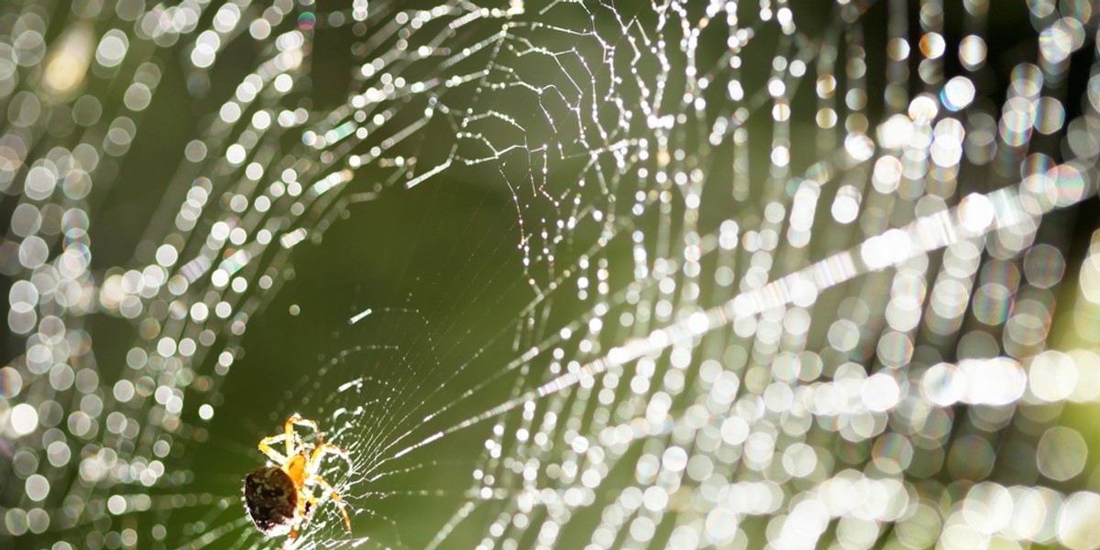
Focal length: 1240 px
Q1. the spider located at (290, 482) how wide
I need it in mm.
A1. 13 millimeters.

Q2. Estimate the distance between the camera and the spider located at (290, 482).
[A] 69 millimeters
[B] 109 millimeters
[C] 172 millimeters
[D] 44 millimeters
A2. [C] 172 millimeters

